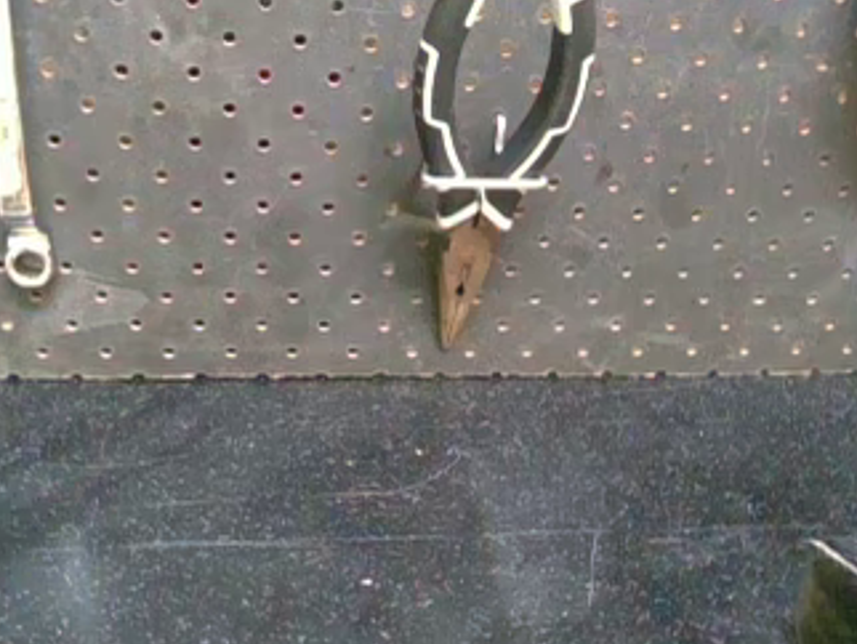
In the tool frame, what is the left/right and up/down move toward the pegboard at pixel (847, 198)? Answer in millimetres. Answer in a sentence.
The in-plane displacement from the gripper axis to the pegboard at pixel (847, 198) amounts to 195 millimetres right and 59 millimetres down.
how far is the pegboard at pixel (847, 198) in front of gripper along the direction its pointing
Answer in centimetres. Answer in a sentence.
Along the gripper's pointing direction, the pegboard at pixel (847, 198) lies ahead of the fingertips by 29.1 centimetres.
